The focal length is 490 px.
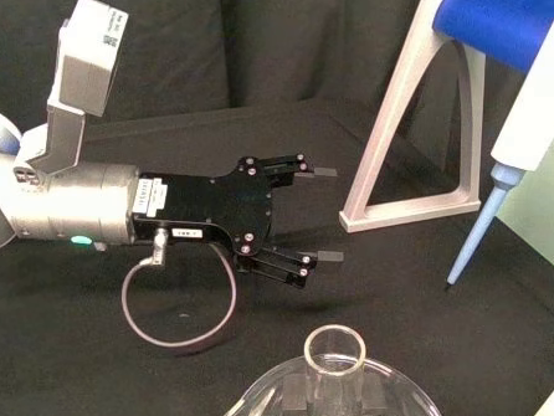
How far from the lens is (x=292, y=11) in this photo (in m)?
0.729

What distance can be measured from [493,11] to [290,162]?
0.184m

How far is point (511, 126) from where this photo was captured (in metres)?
0.293

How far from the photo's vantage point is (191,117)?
29.77 inches

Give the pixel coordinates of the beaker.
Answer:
[256,401]

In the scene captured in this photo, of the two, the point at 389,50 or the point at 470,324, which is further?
the point at 389,50

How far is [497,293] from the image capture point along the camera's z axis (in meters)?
0.439

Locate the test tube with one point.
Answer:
(333, 401)

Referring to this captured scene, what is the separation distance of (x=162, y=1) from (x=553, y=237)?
2.387 ft

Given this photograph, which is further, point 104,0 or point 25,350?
point 104,0

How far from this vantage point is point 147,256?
1.577ft

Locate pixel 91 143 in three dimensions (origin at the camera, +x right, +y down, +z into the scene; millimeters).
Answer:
(-256, -88, 689)

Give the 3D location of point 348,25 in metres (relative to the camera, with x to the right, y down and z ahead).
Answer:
(0.109, -0.276, 0.752)

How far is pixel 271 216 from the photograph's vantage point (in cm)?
35.3

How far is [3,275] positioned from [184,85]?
0.393 meters

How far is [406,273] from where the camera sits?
1.524 ft

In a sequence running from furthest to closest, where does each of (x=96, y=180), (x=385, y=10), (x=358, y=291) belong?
(x=385, y=10)
(x=358, y=291)
(x=96, y=180)

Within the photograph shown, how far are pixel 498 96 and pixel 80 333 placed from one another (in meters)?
0.709

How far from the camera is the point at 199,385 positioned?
14.10 inches
